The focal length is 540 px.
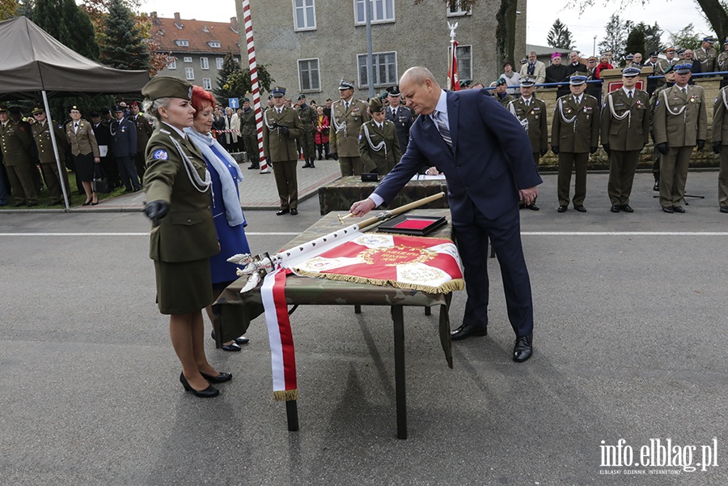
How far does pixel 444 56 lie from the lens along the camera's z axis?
30156 mm

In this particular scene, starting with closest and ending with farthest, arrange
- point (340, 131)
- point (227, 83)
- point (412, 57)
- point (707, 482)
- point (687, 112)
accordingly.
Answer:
point (707, 482) < point (687, 112) < point (340, 131) < point (227, 83) < point (412, 57)

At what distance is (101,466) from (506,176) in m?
2.95

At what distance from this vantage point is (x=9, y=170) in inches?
492

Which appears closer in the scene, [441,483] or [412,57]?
[441,483]

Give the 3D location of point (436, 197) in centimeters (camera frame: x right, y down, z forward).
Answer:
(60, -38, 446)

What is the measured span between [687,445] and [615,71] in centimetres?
1174

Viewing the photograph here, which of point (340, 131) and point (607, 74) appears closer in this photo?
point (340, 131)

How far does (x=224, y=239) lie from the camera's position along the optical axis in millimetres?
3912

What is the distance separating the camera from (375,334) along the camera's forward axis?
434cm

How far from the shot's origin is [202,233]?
3.25m

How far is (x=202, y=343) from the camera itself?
3.55 m

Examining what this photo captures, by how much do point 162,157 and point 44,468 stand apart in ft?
5.78

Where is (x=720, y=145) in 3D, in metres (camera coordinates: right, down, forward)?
(5.35, -1.46, 8.12)

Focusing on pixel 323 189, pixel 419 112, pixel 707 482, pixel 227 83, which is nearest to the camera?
pixel 707 482

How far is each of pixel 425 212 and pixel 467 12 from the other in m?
26.2

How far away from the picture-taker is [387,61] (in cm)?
3091

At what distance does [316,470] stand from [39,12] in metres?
21.9

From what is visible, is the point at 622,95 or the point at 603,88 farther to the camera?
the point at 603,88

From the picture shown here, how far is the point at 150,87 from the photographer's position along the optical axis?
10.5 ft

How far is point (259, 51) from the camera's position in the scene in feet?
107

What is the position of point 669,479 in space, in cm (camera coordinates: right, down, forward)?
(143, 111, 253)

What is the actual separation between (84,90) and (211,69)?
6254 centimetres
